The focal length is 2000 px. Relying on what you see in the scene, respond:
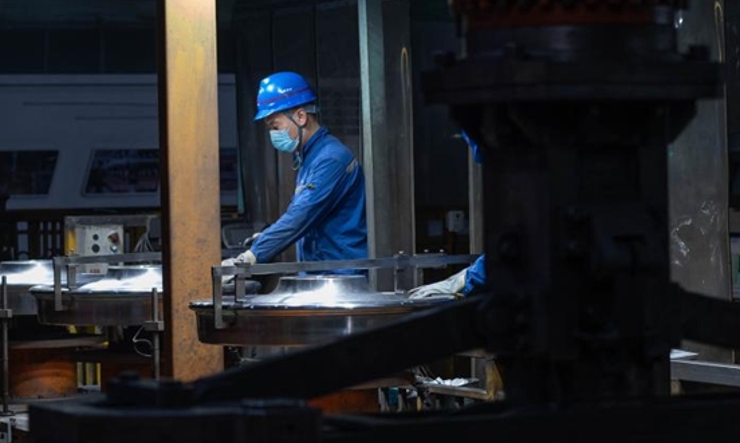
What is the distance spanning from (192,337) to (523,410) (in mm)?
6617

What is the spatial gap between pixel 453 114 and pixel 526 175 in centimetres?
16

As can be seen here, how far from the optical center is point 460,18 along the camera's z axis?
3238mm

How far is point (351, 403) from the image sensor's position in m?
8.82

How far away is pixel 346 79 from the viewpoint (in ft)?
49.6

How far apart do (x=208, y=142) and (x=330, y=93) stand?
5441 mm

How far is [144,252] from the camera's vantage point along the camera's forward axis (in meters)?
11.9

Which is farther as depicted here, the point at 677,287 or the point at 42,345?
the point at 42,345

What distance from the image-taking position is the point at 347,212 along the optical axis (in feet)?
32.3

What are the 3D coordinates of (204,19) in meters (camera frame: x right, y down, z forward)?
(-0.80, -0.98, 9.67)

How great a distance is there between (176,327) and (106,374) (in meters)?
2.00

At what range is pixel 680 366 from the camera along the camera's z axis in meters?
7.50

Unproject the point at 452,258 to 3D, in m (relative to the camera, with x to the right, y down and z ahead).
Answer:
(0.36, 0.16, 8.75)

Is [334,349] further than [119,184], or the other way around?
[119,184]

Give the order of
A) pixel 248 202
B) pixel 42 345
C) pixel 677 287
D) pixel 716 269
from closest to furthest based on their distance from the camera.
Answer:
pixel 677 287 → pixel 716 269 → pixel 42 345 → pixel 248 202

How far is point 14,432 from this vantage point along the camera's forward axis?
397 inches

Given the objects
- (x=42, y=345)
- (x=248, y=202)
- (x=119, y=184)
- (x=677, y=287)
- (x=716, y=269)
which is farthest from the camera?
(x=119, y=184)

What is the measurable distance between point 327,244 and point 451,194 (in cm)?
1131

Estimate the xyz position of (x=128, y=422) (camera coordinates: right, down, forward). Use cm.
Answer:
(-33, 28, 275)

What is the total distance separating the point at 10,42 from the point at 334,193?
13.0 m

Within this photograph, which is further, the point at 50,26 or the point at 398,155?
the point at 50,26

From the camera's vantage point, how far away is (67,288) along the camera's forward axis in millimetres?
10245

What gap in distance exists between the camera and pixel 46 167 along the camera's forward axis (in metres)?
21.2
